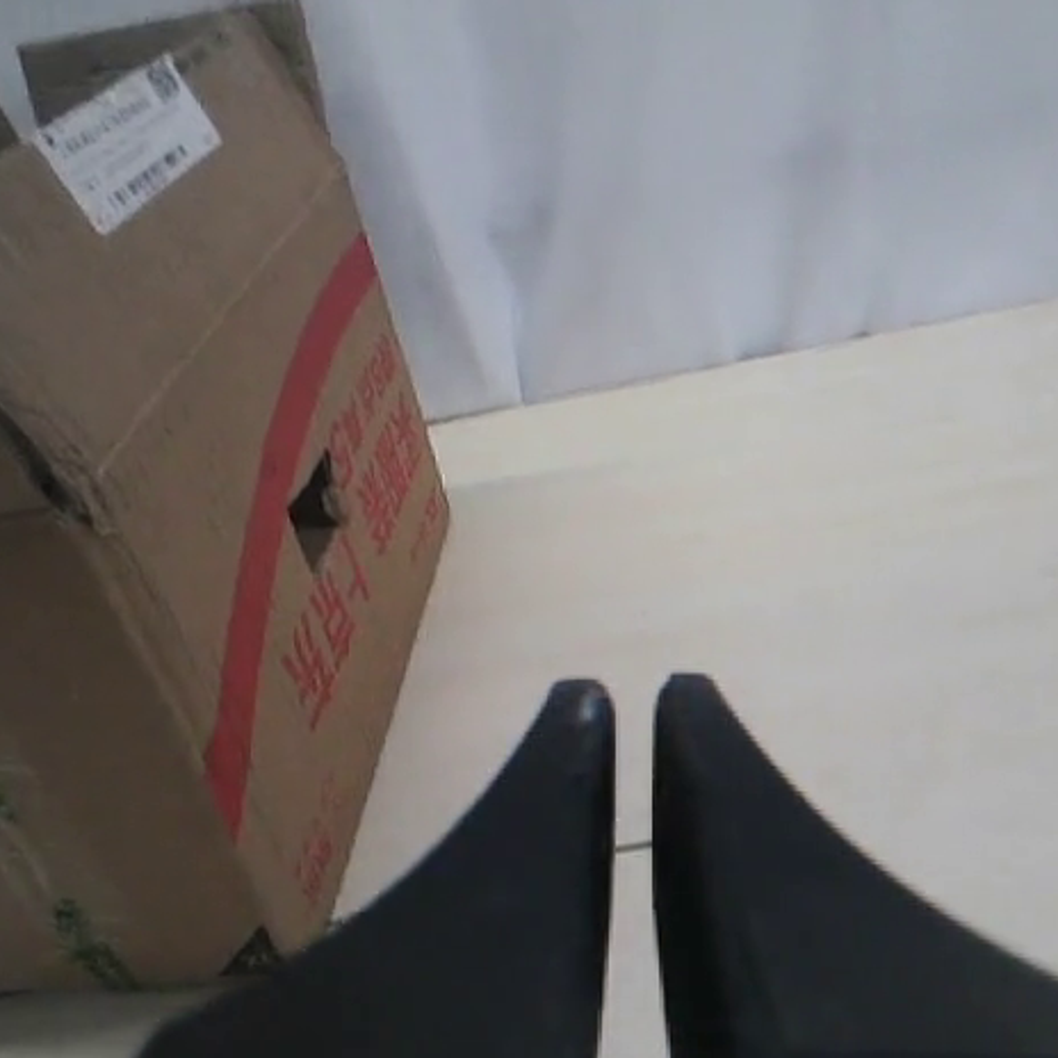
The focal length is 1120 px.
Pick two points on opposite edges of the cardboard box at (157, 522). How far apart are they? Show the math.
True span ~ 29.2 cm
Edge pixels: (157, 62), (157, 983)
Span in the image = 983 - 62 = 921 px
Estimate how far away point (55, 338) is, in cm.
27.6
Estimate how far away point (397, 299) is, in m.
0.64
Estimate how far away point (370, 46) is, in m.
0.57
